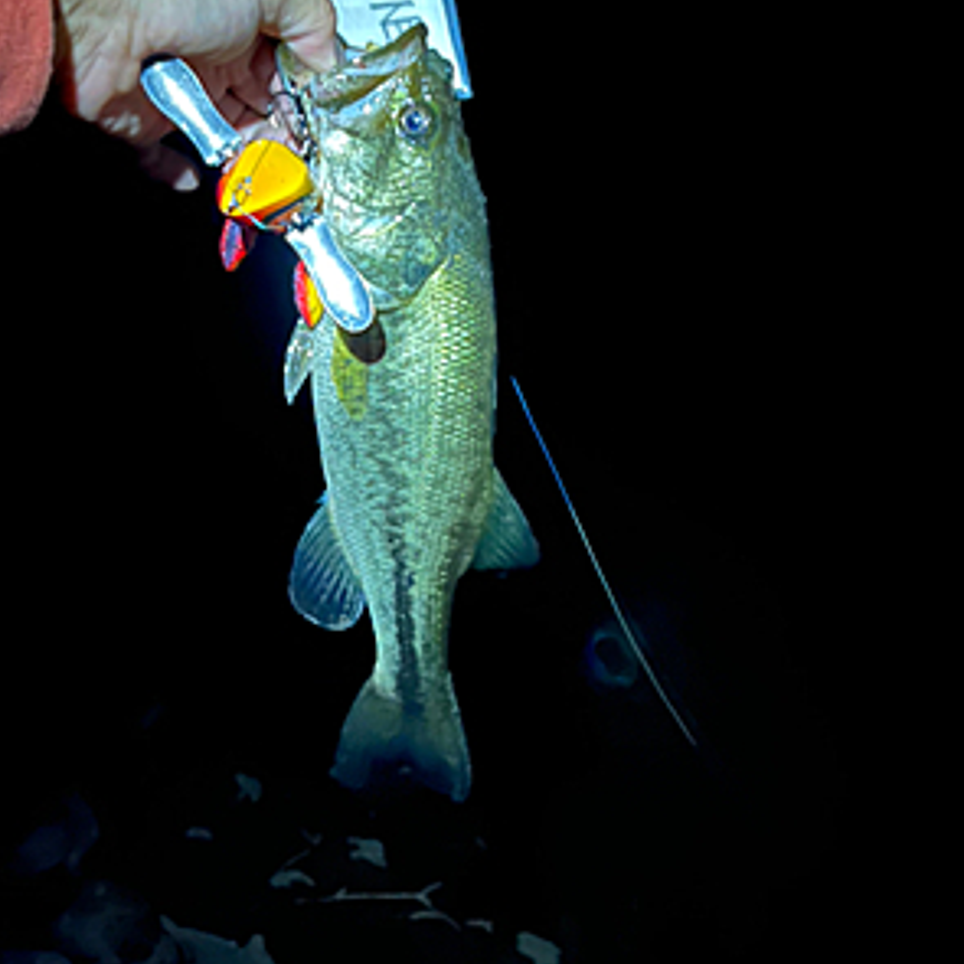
Give an estimate of the distance between point (929, 93) and the fish at (403, 403).
Answer: 33.5cm
Taking point (387, 455) as the closer one, how much farther is point (942, 155)?
Answer: 10.7cm
How far into the scene is point (929, 93), counting from the camera?
Answer: 48.0cm
what is distance of the fish to the camera
Answer: 37.1cm
How far is point (753, 354) to point (387, 455)?
Answer: 27.0cm
